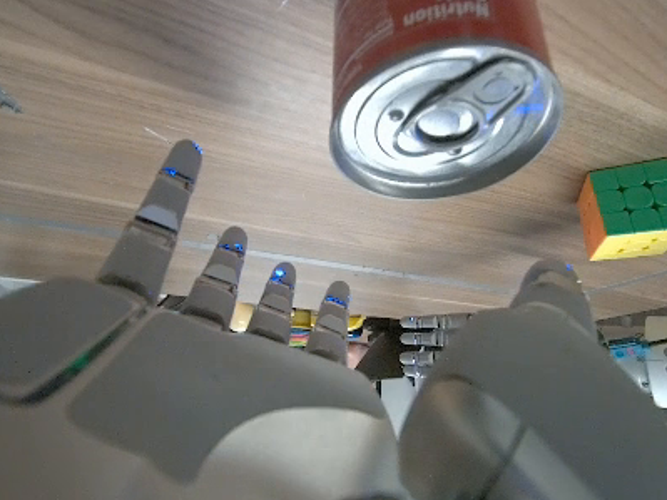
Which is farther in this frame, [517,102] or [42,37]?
[42,37]

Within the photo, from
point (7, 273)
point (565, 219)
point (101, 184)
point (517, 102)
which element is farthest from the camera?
point (7, 273)

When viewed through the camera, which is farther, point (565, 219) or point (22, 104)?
point (565, 219)

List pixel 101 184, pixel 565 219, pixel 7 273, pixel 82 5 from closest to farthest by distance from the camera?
pixel 82 5 → pixel 101 184 → pixel 565 219 → pixel 7 273

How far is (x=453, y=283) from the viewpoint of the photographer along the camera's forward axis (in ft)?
1.915

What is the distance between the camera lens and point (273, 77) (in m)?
0.224

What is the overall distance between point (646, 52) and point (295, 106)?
0.669ft

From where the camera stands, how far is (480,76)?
95 millimetres

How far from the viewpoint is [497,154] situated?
0.402 feet

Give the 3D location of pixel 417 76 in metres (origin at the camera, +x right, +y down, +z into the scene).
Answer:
(0.022, -0.042, 0.096)

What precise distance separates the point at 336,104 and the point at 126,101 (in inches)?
7.84

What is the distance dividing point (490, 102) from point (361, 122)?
36 millimetres

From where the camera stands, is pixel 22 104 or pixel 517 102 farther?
pixel 22 104

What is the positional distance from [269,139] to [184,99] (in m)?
0.062

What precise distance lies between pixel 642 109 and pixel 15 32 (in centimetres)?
37.8

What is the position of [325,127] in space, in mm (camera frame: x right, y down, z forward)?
(-6, -81, 264)

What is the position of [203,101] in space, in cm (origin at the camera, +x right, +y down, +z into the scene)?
(-8.5, -9.0, 24.1)

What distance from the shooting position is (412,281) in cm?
56.9

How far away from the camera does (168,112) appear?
25.1cm

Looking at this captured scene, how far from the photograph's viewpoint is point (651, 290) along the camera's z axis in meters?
0.605

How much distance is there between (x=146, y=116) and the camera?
0.835ft

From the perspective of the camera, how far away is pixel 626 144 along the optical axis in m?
0.278

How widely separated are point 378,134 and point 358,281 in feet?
1.542
